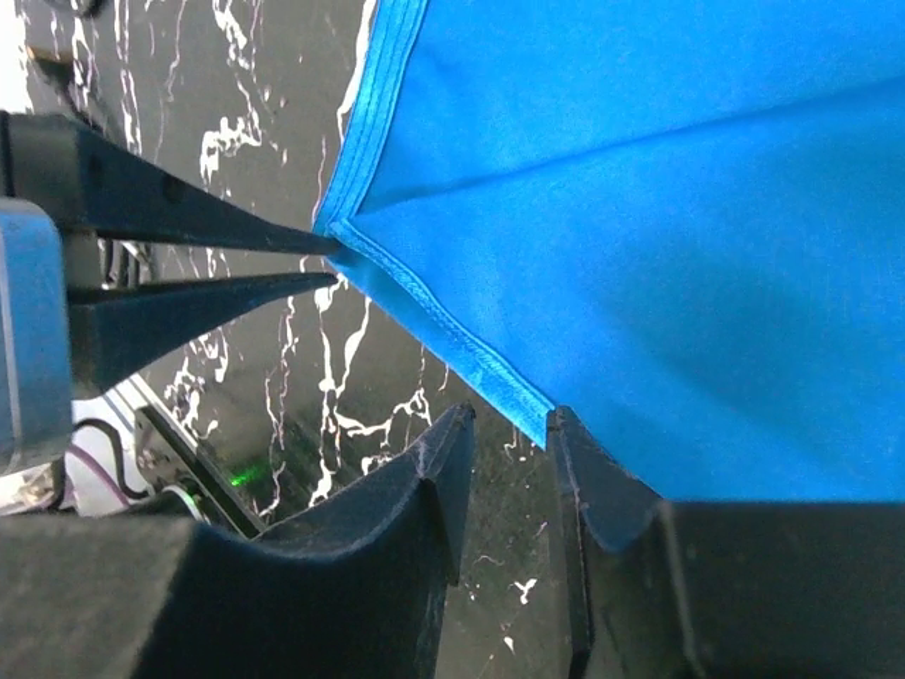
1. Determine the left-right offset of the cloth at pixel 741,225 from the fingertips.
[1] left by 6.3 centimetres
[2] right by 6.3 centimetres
[2]
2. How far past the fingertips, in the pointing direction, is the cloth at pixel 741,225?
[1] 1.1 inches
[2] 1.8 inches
[2]
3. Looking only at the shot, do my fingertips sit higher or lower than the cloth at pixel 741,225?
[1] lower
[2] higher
[1]
